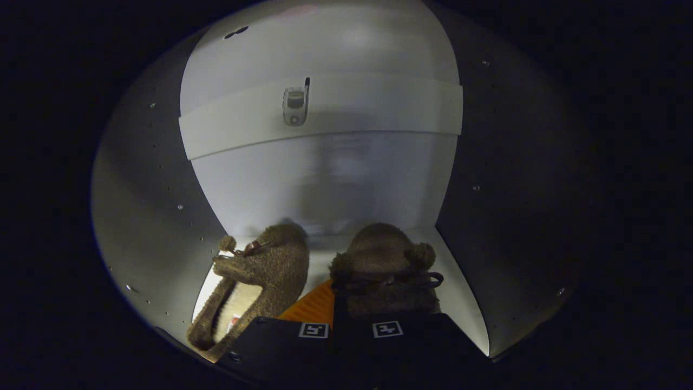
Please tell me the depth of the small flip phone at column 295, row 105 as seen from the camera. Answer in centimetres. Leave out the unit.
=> 13.6
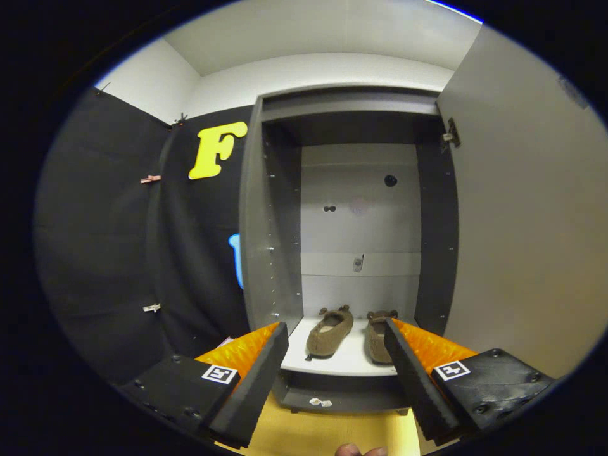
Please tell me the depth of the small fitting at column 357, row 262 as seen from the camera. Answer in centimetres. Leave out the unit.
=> 56.7
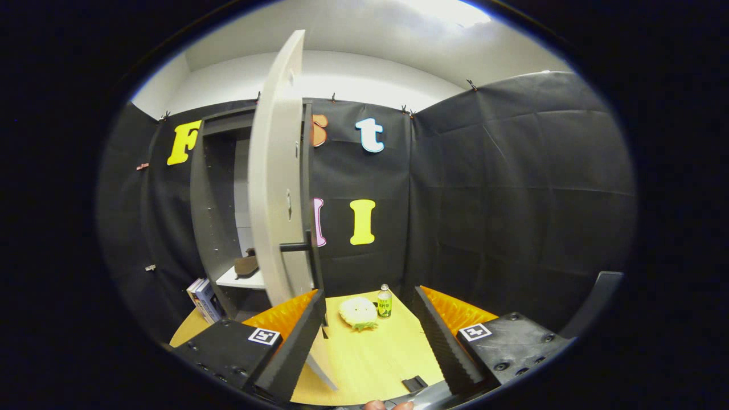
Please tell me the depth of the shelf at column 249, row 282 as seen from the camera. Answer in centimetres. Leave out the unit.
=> 44.2
